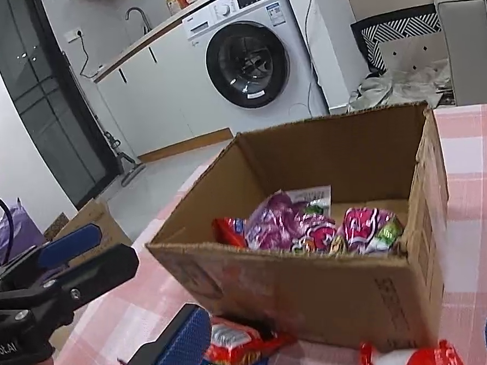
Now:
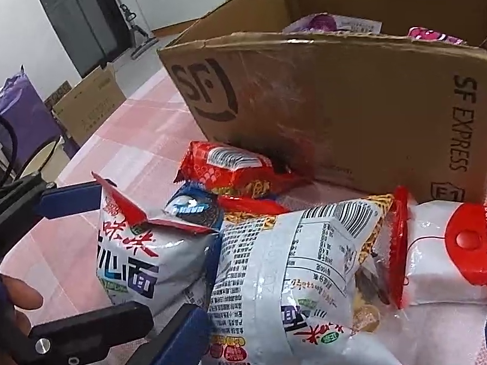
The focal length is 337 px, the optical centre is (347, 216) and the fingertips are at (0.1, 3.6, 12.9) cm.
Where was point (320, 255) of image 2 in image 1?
out of view
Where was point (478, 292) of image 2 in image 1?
out of view
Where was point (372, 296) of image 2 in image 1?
out of view
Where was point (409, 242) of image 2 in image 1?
out of view
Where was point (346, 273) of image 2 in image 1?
out of view
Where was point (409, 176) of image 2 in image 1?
[370, 335]
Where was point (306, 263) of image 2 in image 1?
out of view
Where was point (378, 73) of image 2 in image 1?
[318, 279]
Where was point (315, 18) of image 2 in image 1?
[272, 198]
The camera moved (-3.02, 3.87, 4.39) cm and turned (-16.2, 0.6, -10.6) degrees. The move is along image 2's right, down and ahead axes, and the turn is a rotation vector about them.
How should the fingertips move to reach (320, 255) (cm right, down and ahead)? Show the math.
Same point in image 1: out of view, so can't triangulate
Estimated depth: about 11.7 cm
Right of the camera = (x - centre x) * depth / focal length = (320 - 347) * 11.7 / 337 = -0.9 cm
Down from the camera = (y - centre y) * depth / focal length = (255 - 216) * 11.7 / 337 = 1.4 cm
Offset = (right, down, depth) - fingertips = (-0.9, 1.4, 11.7) - (0.1, 3.6, 12.9) = (-1.0, -2.2, -1.2) cm
Would closing now pinch that exact spot? no
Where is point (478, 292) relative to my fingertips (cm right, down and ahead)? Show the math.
Same point in image 1: out of view, so can't triangulate
Estimated depth: about 14.4 cm
Right of the camera: about 6.0 cm
Down from the camera: about 3.5 cm
Offset = (right, down, depth) - fingertips = (6.0, 3.5, 14.4) - (0.1, 3.6, 12.9) = (5.9, -0.1, 1.5) cm
Would closing now pinch that exact spot? no
